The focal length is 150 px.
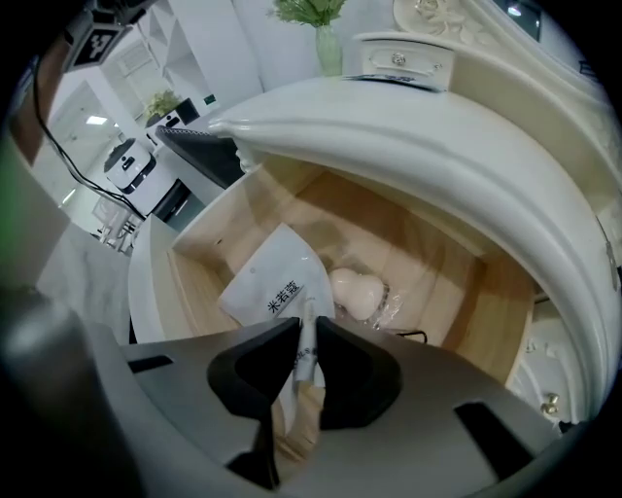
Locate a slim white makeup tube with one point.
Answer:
(307, 337)

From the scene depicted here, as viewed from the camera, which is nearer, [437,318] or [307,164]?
[437,318]

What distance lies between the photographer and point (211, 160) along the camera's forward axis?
11.06 inches

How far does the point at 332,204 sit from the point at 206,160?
32.7cm

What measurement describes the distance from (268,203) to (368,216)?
0.14m

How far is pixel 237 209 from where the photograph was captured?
16.7cm

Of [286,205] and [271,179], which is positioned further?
[286,205]

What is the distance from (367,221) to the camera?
18.0 centimetres

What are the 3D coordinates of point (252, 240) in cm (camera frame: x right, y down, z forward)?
(-8.6, -0.8, 20.1)

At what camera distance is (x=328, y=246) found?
0.18 m

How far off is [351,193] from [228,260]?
0.20 metres

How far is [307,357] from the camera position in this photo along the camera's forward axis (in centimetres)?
8.7

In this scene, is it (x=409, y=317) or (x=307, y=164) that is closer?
(x=409, y=317)

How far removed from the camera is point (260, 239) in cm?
20.1

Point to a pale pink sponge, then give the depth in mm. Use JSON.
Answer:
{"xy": [358, 292], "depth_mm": 131}

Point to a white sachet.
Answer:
[272, 288]

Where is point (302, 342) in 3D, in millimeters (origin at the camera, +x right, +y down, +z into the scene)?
(-7, 68, 92)

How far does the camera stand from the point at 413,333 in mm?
121

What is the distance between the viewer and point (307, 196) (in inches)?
8.50

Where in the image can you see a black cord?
(418, 337)

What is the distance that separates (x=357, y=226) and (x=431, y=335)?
0.501ft
